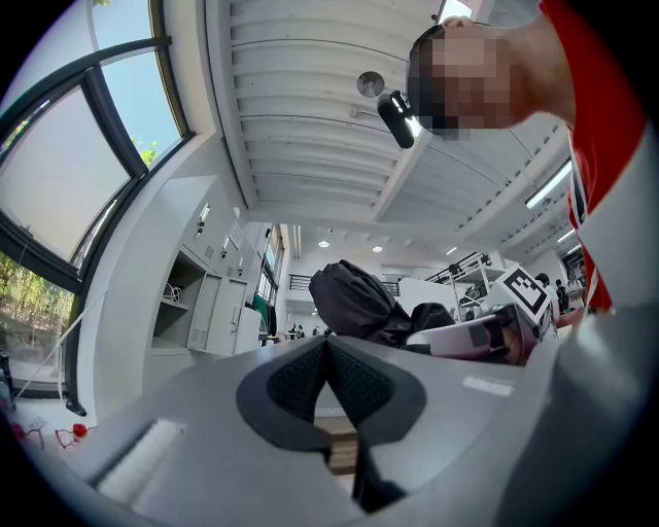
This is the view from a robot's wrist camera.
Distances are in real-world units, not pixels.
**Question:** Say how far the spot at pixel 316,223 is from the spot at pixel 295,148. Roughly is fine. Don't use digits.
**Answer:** One hundred three centimetres

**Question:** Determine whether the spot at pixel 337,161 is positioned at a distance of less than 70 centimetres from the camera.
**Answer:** No

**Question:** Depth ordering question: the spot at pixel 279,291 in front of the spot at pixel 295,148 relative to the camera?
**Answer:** No

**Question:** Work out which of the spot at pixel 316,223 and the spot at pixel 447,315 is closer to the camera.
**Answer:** The spot at pixel 447,315

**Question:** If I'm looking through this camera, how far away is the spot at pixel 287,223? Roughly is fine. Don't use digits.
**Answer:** Two hundred twenty-two centimetres

